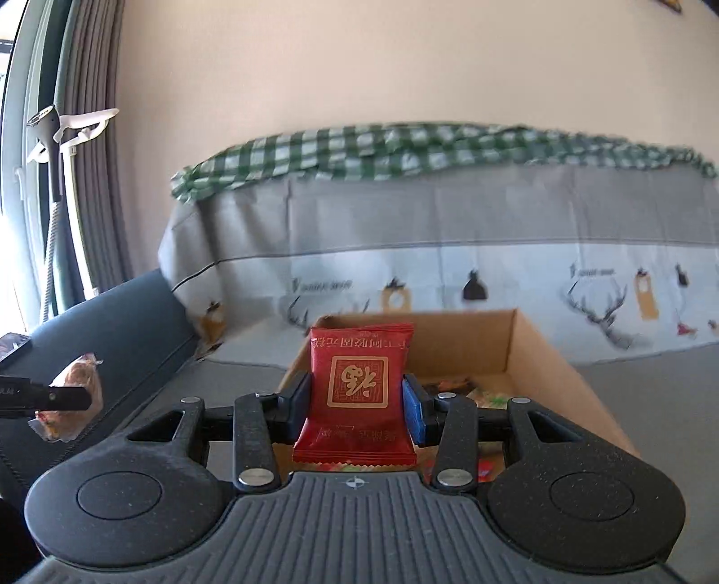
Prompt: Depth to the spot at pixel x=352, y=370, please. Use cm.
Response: 12.6 cm

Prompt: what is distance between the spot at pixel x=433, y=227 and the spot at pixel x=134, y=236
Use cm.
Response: 97.7 cm

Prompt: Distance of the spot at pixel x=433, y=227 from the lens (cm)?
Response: 68.3 cm

